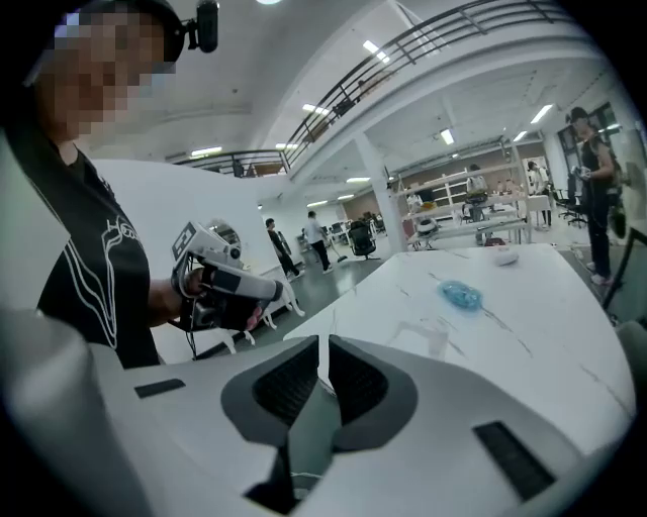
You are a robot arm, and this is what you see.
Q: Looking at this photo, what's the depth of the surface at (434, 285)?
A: 383 mm
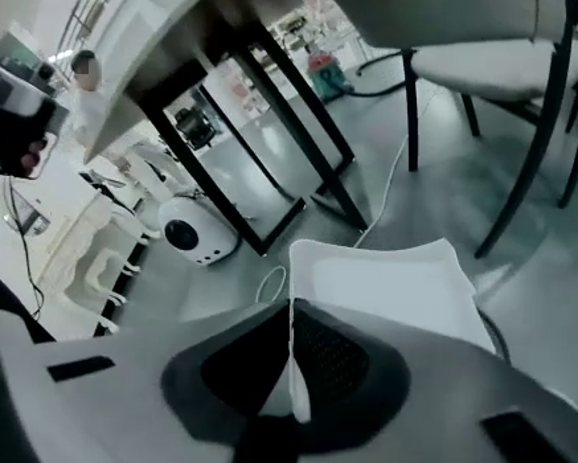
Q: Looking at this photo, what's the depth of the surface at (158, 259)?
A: 1597 mm
